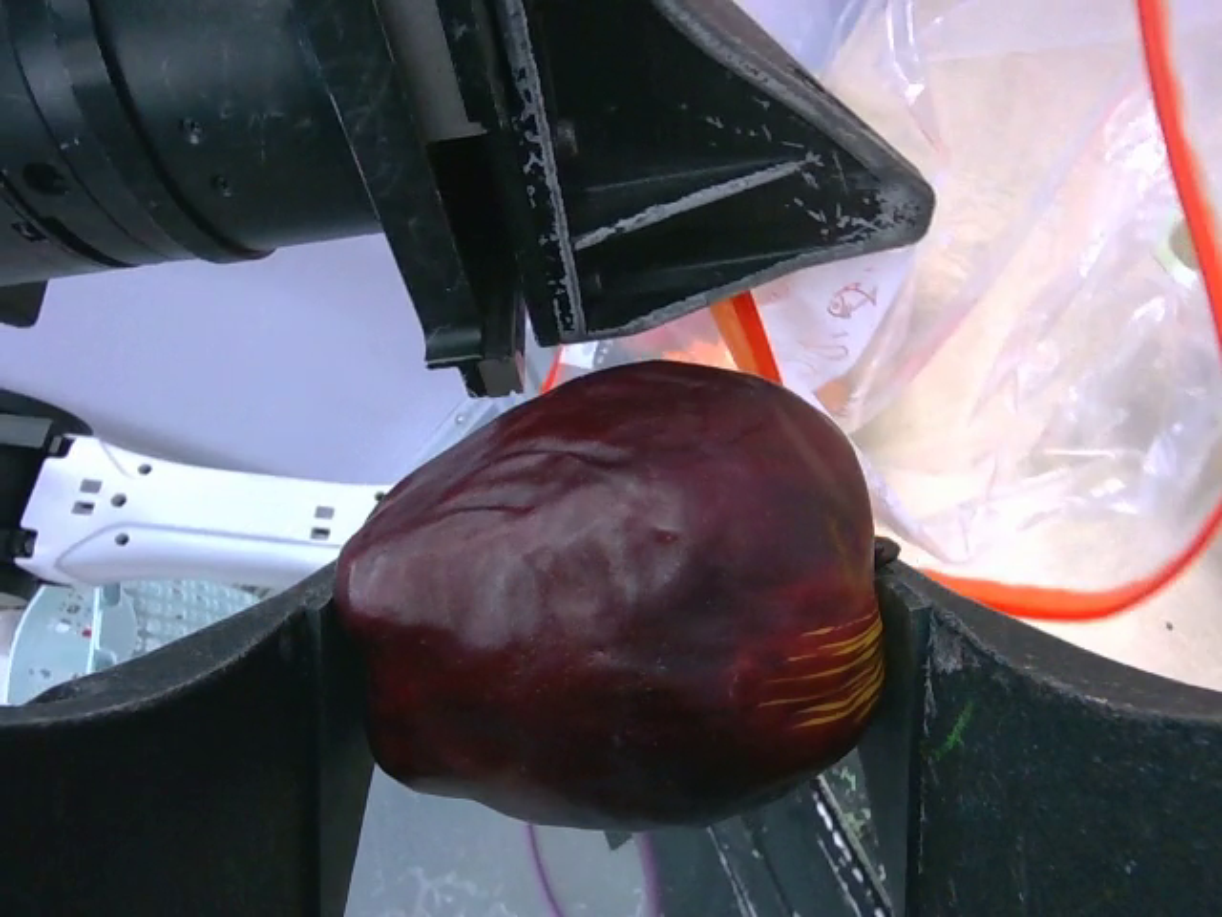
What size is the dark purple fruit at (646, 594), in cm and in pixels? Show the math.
Real span ≈ 7.5 cm
Edges: (344, 622), (871, 575)
Apparent span = √((871 - 344)² + (622 - 575)²) = 529 px
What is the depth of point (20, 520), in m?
0.33
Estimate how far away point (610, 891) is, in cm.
41.9
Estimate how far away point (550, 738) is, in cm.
9.6
